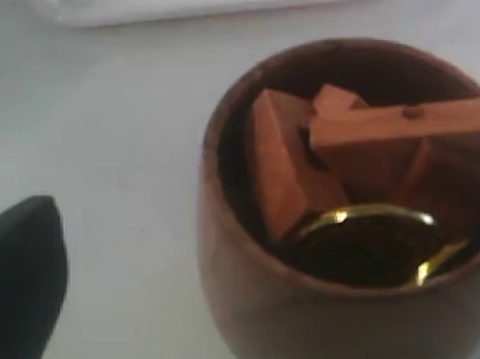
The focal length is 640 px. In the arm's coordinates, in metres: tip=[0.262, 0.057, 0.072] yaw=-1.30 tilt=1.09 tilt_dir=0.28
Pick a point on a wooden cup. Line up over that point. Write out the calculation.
Wooden cup: pixel (349, 344)
Going straight down, the gripper lands at: (316, 288)
Error right in the image ≈ 0.006 m
Error up in the image ≈ -0.010 m
Image right, in the arm's axes = (cos(yaw), sin(yaw)) = (cos(-1.30), sin(-1.30)) = (0.267, -0.964)
Image up, in the arm's axes = (-sin(yaw), cos(yaw)) = (0.964, 0.267)
Move = error right × image right + error up × image up = 0.006 × (0.267, -0.964) + (-0.010) × (0.964, 0.267) = (-0.008, -0.008) m
Target = tip + move = (0.262, 0.057) + (-0.008, -0.008) = (0.254, 0.049) m
Length of the move = √((-0.008)² + (-0.008)²) = 0.011 m
Already lined up (within 0.02 m)? 0.011 < 0.02, so yes
